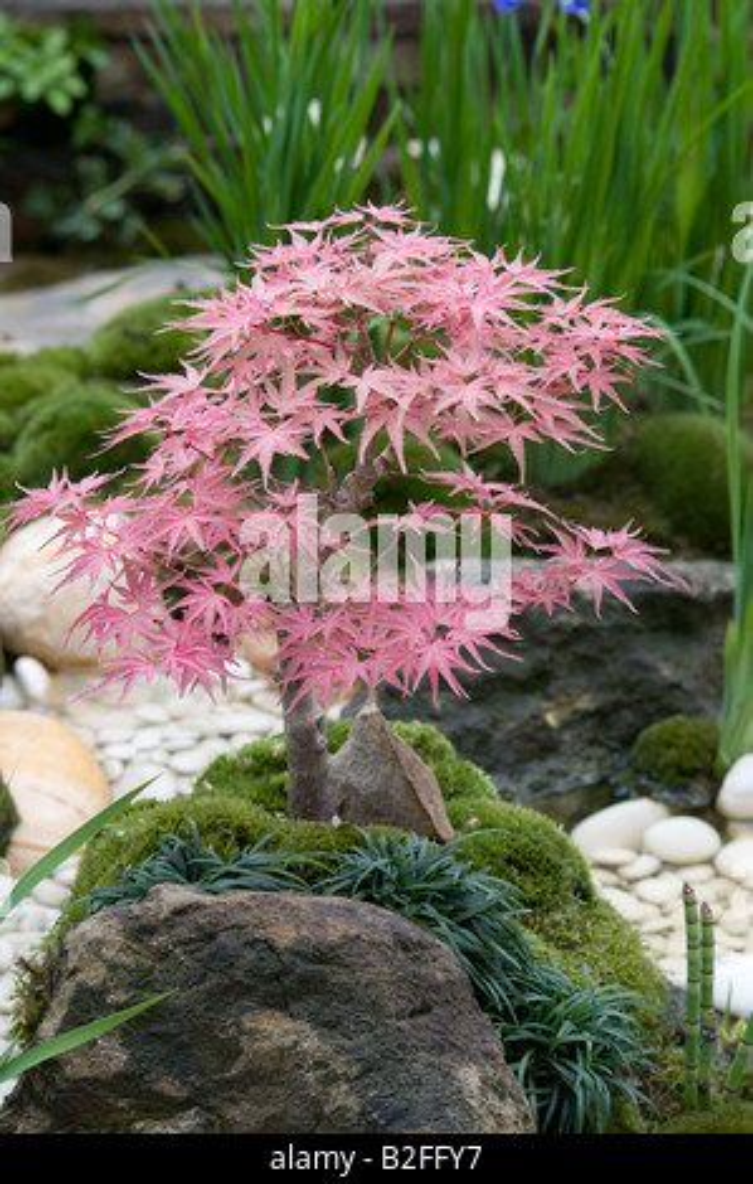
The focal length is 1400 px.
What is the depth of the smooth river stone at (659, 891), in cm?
275.2
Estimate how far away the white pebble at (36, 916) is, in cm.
252.6
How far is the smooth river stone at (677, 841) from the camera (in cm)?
285.2
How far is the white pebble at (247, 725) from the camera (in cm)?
316.4
